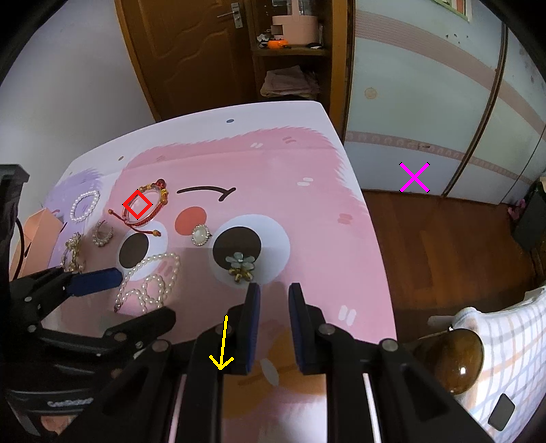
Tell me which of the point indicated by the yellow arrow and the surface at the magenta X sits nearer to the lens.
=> the point indicated by the yellow arrow
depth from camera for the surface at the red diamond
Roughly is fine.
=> 0.21 m
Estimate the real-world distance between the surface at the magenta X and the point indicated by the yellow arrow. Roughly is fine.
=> 1.22 m
